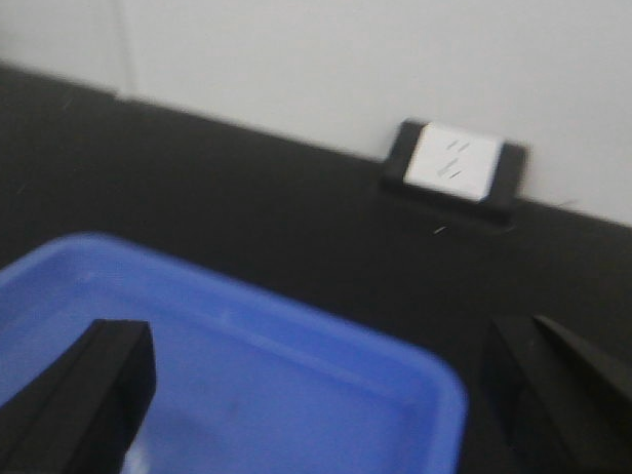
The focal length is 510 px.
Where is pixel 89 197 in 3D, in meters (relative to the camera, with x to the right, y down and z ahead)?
(-0.238, -0.042, 0.540)

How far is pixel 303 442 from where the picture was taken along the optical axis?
323 millimetres

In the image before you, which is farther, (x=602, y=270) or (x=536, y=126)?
(x=536, y=126)

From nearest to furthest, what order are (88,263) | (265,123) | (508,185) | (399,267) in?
(88,263) < (399,267) < (508,185) < (265,123)

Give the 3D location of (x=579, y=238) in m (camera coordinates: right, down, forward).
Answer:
(0.284, 0.001, 0.551)

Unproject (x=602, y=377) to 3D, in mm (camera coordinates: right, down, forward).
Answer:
(47, 23, 84)

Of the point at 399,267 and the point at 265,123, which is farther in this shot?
the point at 265,123

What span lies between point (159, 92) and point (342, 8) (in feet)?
1.054

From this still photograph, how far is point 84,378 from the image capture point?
89 mm

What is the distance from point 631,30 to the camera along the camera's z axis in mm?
496

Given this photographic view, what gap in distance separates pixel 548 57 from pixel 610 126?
101 mm

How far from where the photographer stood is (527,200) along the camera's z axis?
0.614 meters

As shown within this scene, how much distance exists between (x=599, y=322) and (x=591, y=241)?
13.5 centimetres

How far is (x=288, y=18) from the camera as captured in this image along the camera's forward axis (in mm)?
632

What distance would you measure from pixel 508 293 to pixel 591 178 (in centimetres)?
21.6

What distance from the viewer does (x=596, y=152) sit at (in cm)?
56.3

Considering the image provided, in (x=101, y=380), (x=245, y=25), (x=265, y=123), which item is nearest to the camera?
(x=101, y=380)

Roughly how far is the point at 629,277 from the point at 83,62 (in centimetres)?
79.9

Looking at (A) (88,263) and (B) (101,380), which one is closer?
(B) (101,380)

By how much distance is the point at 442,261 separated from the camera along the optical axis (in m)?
0.496

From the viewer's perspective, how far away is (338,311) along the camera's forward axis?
42.4 cm

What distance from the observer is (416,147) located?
1.962ft

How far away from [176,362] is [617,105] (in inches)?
19.78
